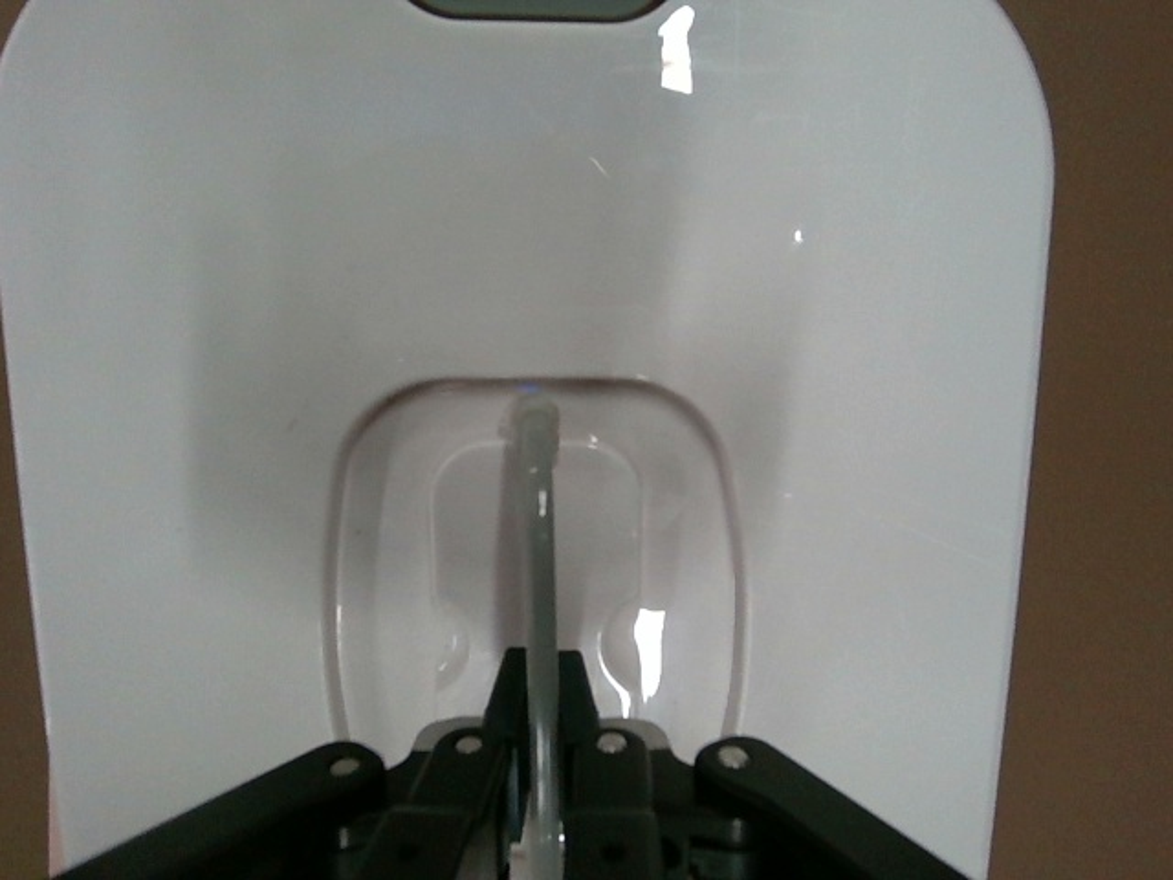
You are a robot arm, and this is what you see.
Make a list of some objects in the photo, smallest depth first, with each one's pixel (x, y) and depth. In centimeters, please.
white plastic cutting board: [812, 233]; 15.3 cm
clear plastic lid: [427, 598]; 16.6 cm

